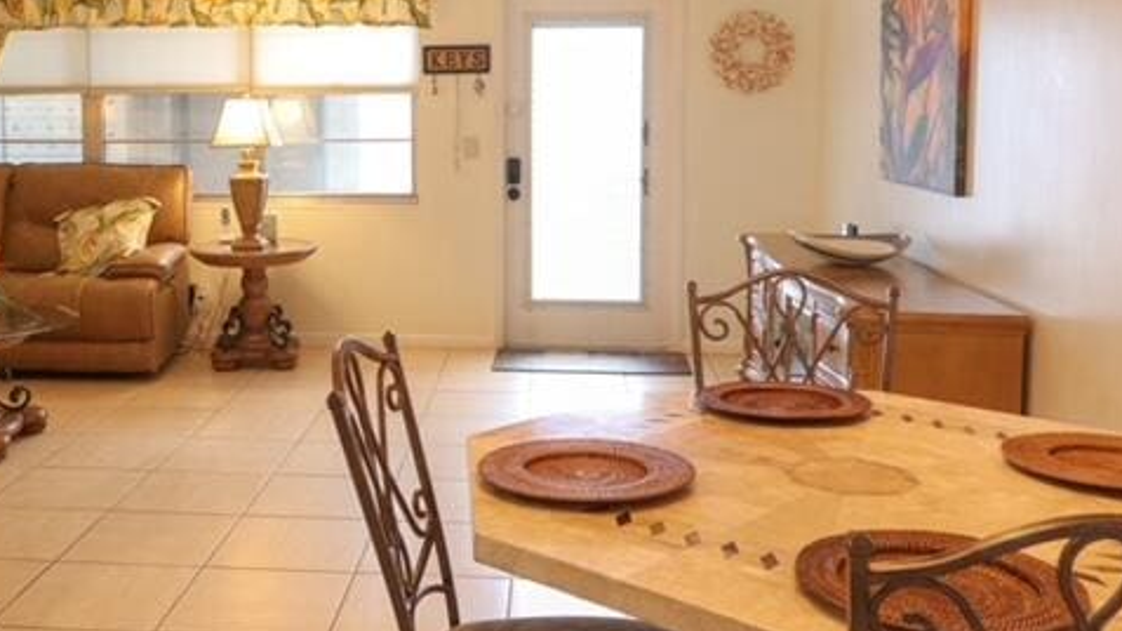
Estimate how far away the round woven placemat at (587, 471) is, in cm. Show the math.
Edges: (478, 471), (696, 471)
Real span ≈ 35.8 cm
Span in the image = 696 - 478 = 218 px
Focal length ≈ 1160 px
Depth = focal length * real span / span in the image = 1160 * 35.8 / 218 = 190.5 cm
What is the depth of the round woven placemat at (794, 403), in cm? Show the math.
Edges: (697, 400), (871, 404)
Real span ≈ 35.1 cm
Span in the image = sqrt((871 - 697)^2 + (404 - 400)^2) = 174 px
Depth = focal length * real span / span in the image = 1160 * 35.1 / 174 = 234.0 cm
